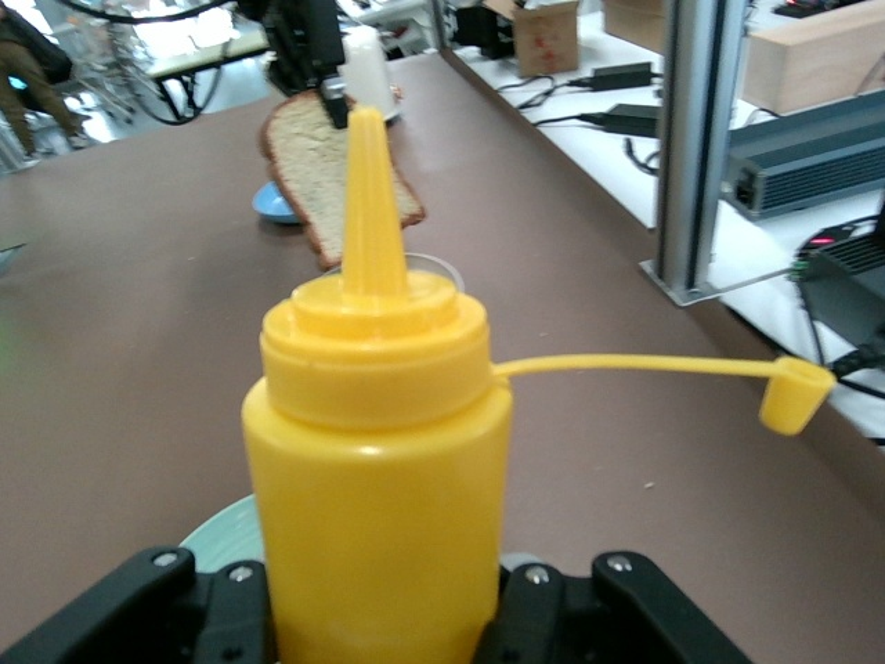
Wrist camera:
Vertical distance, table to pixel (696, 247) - 2 inches.
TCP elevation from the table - 7 inches.
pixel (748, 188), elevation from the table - 1 inch.
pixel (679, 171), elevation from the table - 5 inches.
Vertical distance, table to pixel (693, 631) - 9 inches.
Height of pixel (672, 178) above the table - 5 inches.
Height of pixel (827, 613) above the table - 0 inches.
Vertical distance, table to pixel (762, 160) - 2 inches.
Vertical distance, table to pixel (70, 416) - 0 inches.
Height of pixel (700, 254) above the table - 2 inches.
